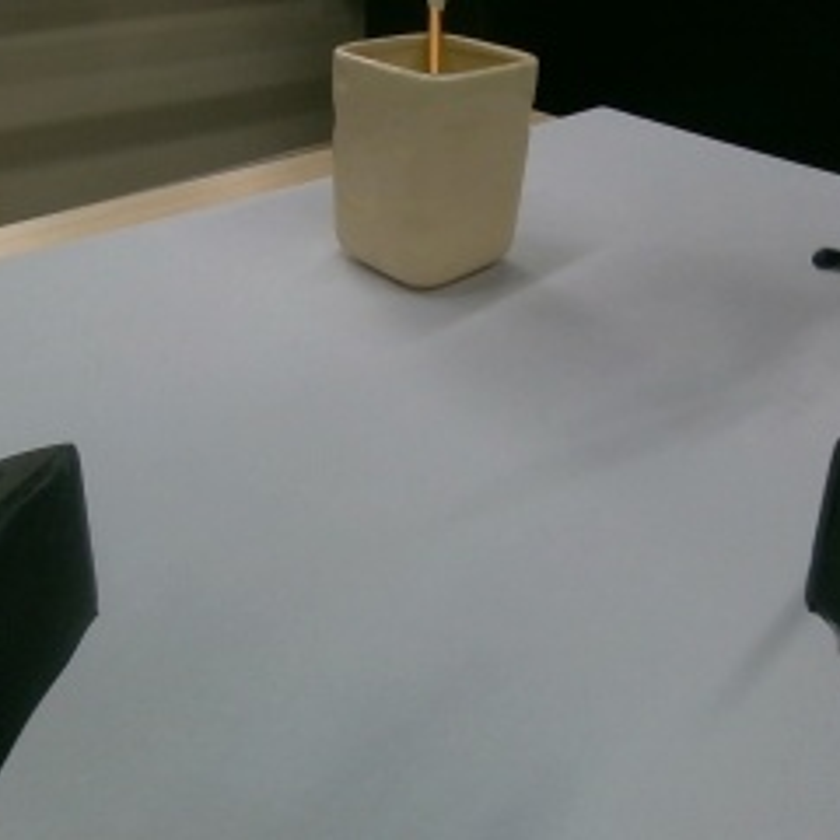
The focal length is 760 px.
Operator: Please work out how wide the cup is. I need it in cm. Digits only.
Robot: 9.8
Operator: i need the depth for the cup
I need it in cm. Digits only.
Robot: 35.8
